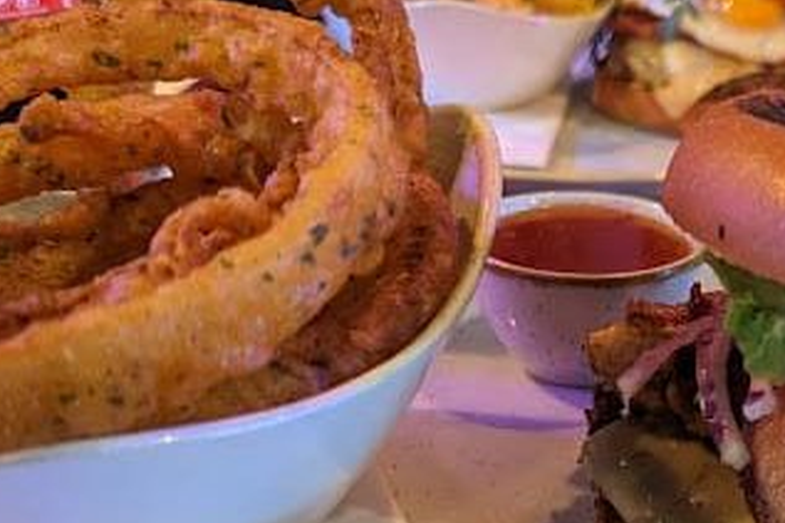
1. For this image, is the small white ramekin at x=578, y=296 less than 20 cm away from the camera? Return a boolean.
false
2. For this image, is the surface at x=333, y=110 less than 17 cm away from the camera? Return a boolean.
false
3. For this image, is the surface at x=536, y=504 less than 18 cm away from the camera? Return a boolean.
false
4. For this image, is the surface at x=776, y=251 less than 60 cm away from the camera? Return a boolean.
true
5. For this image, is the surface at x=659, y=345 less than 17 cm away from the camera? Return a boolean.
false
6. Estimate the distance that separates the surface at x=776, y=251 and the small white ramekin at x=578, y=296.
Straight line: 11.0 cm.
